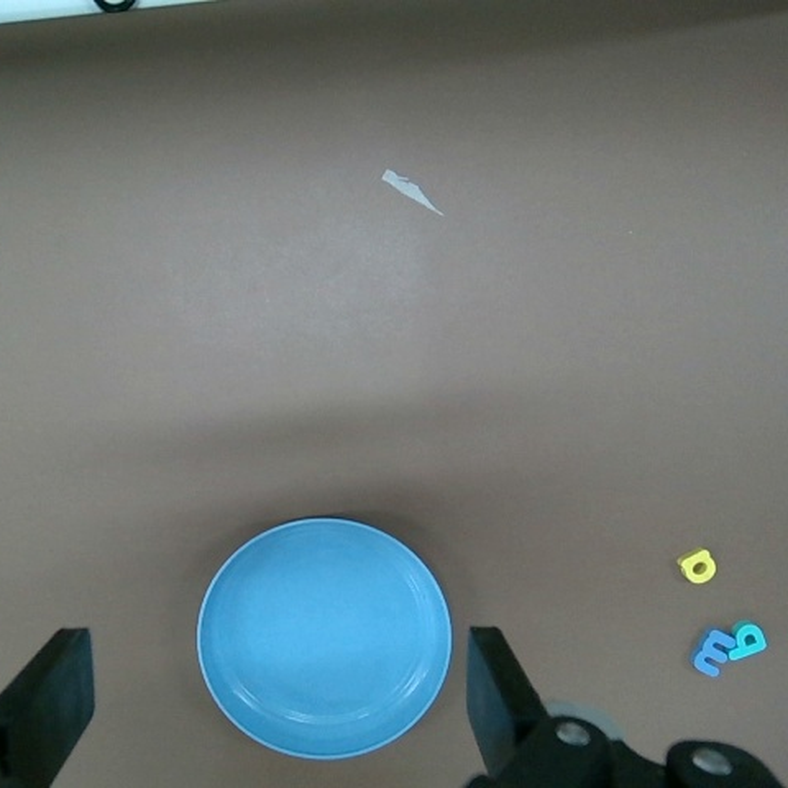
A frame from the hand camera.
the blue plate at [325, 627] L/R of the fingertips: right
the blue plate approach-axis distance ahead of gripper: 34.0 centimetres
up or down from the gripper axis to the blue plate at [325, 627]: down
